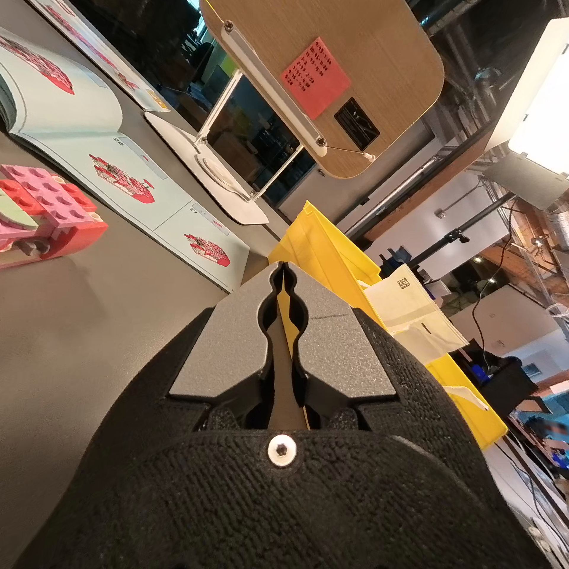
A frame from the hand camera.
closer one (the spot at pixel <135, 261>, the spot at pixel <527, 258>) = The spot at pixel <135, 261>
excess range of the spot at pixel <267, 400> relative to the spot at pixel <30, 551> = 14 cm
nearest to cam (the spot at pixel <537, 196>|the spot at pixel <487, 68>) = The spot at pixel <537, 196>
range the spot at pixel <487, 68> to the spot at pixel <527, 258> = 414 cm
